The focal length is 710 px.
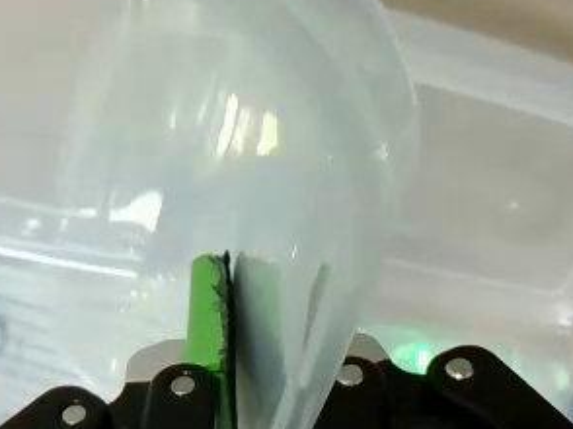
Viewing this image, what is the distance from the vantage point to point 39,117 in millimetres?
317

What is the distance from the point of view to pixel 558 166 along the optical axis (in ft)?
1.183

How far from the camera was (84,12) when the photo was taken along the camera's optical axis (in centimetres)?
29.1

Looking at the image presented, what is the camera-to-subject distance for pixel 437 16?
0.314m

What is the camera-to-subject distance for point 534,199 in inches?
14.74

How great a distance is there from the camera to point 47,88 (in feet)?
1.013

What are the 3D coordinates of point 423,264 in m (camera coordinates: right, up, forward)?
(0.079, -0.029, 0.405)

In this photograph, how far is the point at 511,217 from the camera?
0.382 metres

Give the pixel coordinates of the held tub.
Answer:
(244, 127)

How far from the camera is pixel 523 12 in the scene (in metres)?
0.310

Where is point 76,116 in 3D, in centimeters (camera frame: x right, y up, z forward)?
(-9.7, 4.5, 31.6)
